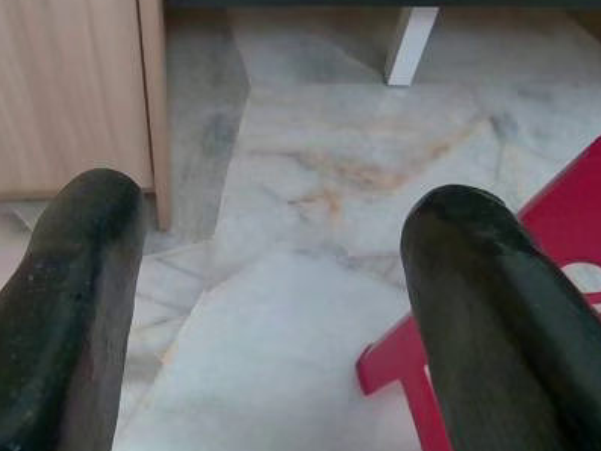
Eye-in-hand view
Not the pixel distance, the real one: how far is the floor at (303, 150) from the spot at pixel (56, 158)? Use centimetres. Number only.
37.3
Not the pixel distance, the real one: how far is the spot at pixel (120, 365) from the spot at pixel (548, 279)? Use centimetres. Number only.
6.1
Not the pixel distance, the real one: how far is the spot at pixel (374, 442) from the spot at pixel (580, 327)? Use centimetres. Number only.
64.5
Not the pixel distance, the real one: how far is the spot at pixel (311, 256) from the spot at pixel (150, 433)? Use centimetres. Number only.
29.3
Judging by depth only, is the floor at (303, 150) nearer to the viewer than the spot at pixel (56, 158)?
no
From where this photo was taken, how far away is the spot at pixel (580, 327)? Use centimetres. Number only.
7.0
